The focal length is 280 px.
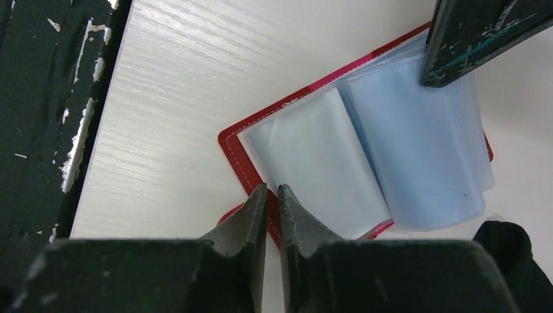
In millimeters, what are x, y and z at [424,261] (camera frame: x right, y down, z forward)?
(17, 12, 32)

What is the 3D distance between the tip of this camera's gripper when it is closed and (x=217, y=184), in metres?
0.03

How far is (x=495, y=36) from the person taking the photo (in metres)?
0.12

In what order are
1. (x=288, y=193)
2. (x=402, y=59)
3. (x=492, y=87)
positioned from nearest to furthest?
(x=288, y=193) < (x=402, y=59) < (x=492, y=87)

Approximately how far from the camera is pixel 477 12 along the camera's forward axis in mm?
119

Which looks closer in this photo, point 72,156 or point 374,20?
point 72,156

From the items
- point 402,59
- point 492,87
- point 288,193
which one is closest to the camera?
point 288,193

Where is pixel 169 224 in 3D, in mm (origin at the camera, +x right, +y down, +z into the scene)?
(-57, 36, 151)

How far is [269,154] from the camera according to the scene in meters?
0.15

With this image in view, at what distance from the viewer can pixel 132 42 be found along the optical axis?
0.14 m

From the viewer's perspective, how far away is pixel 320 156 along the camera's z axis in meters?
0.16

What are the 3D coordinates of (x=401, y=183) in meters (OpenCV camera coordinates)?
(0.071, 0.015, 0.158)

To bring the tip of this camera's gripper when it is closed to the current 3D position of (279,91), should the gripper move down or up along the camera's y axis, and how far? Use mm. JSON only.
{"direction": "up", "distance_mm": 54}

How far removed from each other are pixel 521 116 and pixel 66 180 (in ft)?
0.96

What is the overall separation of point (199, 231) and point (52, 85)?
3.96 inches

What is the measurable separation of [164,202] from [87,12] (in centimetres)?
9.8

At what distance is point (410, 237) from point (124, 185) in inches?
7.07

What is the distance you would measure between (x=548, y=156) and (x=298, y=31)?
21.5cm

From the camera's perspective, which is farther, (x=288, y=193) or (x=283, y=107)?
(x=283, y=107)

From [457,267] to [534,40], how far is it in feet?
0.83

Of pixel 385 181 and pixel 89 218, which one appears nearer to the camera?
pixel 89 218

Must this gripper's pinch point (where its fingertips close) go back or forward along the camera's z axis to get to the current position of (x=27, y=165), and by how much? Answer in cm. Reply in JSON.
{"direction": "back", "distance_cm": 1.8}

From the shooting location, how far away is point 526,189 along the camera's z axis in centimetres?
21.3

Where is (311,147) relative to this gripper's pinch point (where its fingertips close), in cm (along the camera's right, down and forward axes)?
(2.2, -2.2, 0.8)

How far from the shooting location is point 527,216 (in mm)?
215

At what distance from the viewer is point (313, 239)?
7.6cm

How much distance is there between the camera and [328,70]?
164 mm
